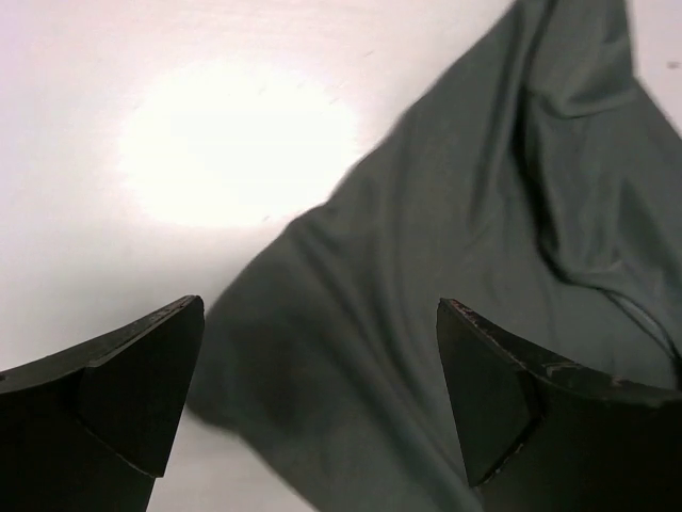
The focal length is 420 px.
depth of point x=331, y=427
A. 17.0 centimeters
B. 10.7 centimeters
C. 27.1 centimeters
C. 27.1 centimeters
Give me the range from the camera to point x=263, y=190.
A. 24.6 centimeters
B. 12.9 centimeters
A. 24.6 centimeters
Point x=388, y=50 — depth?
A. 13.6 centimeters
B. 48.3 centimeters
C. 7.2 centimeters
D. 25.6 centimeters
D. 25.6 centimeters
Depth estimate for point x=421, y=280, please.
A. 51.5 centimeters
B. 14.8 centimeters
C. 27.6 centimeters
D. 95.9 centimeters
C. 27.6 centimeters
